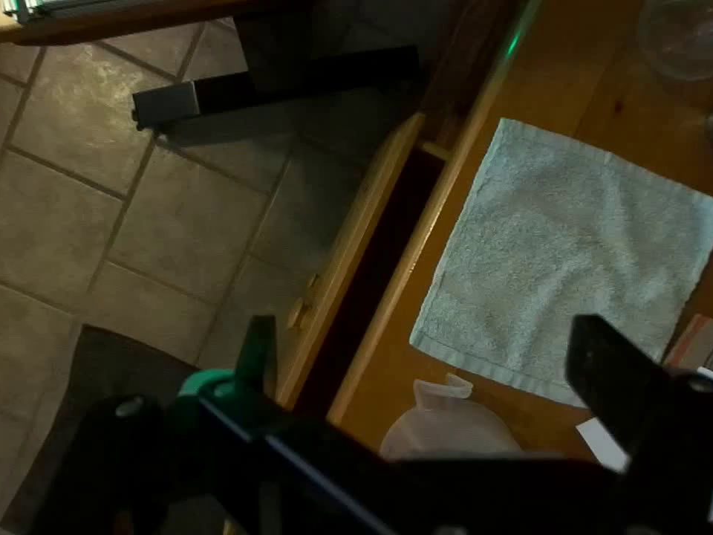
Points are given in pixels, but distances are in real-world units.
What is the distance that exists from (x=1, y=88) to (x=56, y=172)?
234 mm

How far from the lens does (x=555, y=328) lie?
1.616 ft

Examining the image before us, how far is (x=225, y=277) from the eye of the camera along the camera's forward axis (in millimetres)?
1419

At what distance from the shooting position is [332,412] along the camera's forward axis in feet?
1.77

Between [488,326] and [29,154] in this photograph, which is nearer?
[488,326]

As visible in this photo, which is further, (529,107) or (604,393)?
(529,107)

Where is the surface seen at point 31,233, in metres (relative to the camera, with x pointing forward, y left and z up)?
(1.336, 0.825, 0.086)

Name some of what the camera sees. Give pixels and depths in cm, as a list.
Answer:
- jug [451,432]: 47.3 cm
- pale towel [578,261]: 49.0 cm

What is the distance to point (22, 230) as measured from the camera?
133.2 centimetres

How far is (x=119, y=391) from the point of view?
1.42 metres

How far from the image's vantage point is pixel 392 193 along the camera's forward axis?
24.94 inches

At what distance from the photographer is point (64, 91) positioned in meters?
1.29

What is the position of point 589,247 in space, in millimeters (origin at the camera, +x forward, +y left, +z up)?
(490, -202, 17)

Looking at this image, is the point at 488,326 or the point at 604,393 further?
the point at 488,326

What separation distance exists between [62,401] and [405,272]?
1272 mm

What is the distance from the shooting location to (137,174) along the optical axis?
4.419ft

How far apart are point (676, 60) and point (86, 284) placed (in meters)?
1.33

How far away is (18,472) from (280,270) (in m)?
0.89
